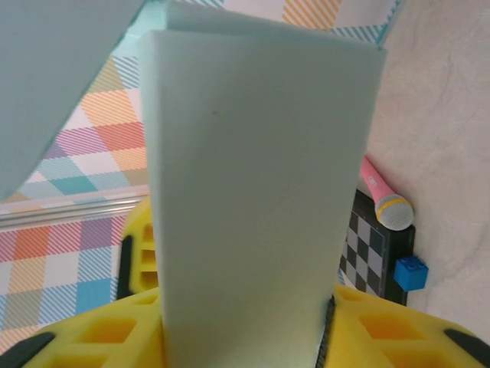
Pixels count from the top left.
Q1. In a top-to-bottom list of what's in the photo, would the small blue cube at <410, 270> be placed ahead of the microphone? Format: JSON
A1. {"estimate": "no"}

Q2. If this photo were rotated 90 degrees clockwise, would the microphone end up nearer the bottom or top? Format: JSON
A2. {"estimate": "bottom"}

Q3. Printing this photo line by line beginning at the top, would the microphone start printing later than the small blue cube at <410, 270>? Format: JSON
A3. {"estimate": "no"}

